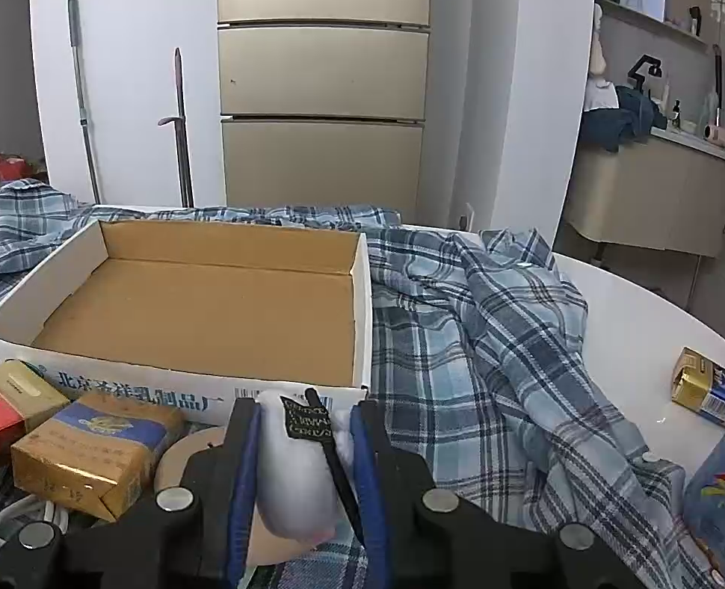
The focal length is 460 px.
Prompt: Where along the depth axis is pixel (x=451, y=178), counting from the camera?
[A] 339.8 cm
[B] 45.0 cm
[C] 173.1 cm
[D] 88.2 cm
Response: [C] 173.1 cm

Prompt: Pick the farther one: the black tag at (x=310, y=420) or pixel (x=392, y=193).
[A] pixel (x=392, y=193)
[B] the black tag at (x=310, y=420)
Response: [A] pixel (x=392, y=193)

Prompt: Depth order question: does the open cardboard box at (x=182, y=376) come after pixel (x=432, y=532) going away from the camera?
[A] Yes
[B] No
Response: [A] Yes

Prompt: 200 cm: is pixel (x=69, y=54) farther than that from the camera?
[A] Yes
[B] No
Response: [B] No

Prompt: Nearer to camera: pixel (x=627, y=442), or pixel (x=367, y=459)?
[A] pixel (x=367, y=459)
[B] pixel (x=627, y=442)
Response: [A] pixel (x=367, y=459)

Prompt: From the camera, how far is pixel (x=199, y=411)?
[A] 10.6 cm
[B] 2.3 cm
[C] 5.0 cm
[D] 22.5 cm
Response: [D] 22.5 cm

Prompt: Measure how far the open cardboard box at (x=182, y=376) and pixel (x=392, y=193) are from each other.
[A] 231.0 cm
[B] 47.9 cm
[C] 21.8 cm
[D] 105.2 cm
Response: [D] 105.2 cm

